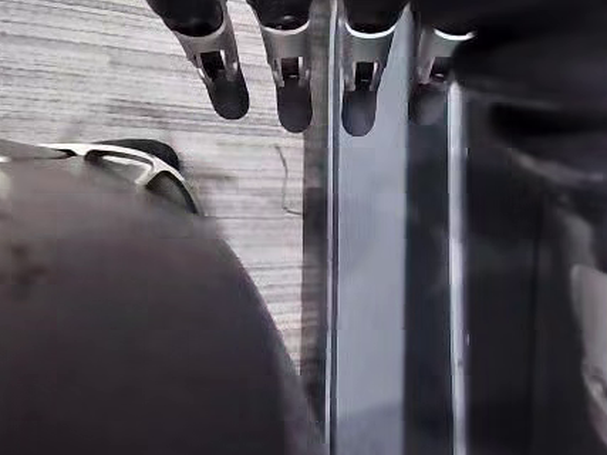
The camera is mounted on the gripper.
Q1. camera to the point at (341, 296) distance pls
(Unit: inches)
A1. 21in.

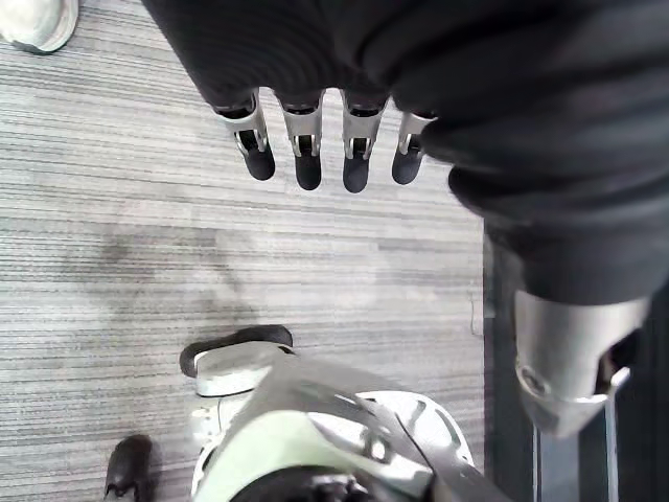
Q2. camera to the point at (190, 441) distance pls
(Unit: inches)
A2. 21in.

